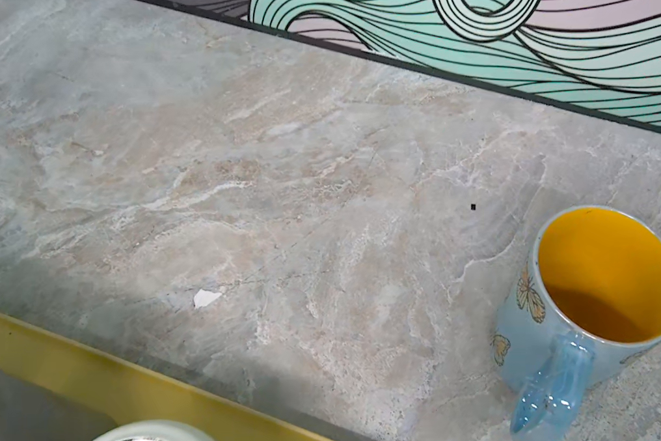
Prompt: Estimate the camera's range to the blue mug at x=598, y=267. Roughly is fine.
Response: About 30 centimetres

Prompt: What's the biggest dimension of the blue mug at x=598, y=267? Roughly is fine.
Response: About 13 centimetres

